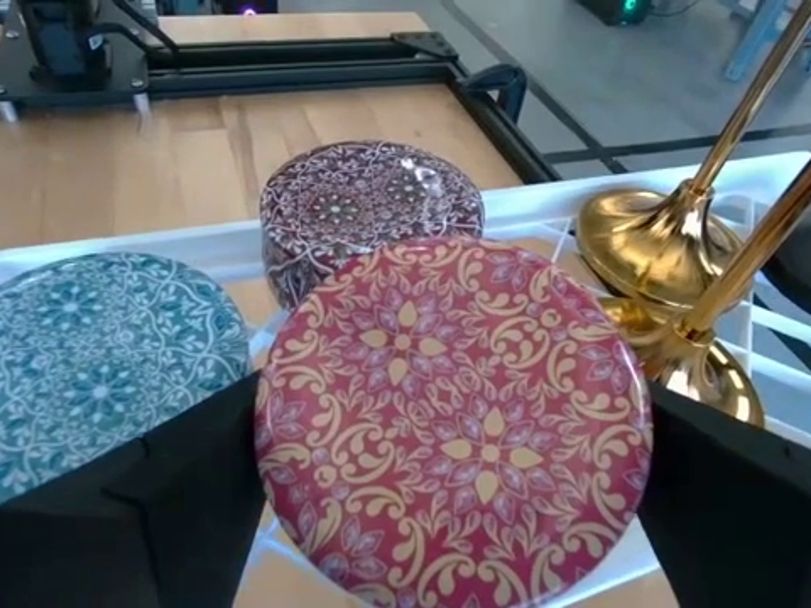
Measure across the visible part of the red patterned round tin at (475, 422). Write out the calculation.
True size ~ 5.9 cm
Edge pixels: (257, 422), (651, 422)
Size in pixels = 651 - 257 = 394 px
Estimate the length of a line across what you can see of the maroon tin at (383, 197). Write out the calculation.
True size ~ 6.0 cm
Edge pixels: (262, 244), (456, 169)
Size in pixels = sqrt((456 - 262)**2 + (244 - 169)**2) = 208 px
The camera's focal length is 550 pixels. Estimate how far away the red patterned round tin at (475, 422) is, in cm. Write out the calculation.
Distance from the camera = focal length * true size / size in pixels = 550 * 5.9 / 394 = 8.2 cm
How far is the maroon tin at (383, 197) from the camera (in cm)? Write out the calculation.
Distance from the camera = focal length * true size / size in pixels = 550 * 6.0 / 208 = 15.9 cm
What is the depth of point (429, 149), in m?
0.51
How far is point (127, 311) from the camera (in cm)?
11.4
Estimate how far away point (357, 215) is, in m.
0.14
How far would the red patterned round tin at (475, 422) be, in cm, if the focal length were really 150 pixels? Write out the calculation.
Distance from the camera = focal length * true size / size in pixels = 150 * 5.9 / 394 = 2.2 cm
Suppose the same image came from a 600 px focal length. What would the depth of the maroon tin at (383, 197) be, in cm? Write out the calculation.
Distance from the camera = focal length * true size / size in pixels = 600 * 6.0 / 208 = 17.3 cm
